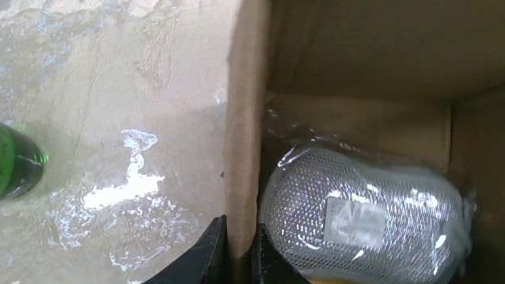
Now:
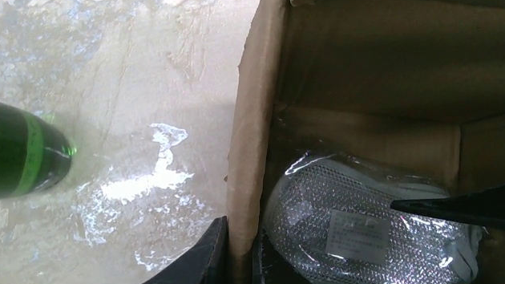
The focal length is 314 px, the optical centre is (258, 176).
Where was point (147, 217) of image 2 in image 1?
[120, 219]
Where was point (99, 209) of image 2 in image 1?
[73, 214]
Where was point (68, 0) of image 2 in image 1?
[36, 13]
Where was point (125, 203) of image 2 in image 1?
[98, 207]
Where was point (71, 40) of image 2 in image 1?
[40, 51]
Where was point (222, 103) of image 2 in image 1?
[189, 108]
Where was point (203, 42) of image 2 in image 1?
[169, 52]
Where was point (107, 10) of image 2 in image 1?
[75, 22]
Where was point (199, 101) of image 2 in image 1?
[168, 107]
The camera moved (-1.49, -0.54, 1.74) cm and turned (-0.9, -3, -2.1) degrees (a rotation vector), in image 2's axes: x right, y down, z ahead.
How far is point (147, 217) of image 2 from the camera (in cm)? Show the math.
Match in image 1: (120, 219)
Lens distortion: small
With the camera's turn undone = (120, 219) rotated by (0.9, 3, 2.1) degrees = (138, 208)
Shift in x = 138 - 147 = -9 px, too small to triangulate
Depth ~ 27.7 cm
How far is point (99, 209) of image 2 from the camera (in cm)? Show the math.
Match in image 1: (73, 214)
Lens distortion: small
With the camera's turn undone = (73, 214) rotated by (0.9, 3, 2.1) degrees = (94, 202)
Shift in y = 202 - 209 = -7 px, too small to triangulate
Depth ~ 27.3 cm
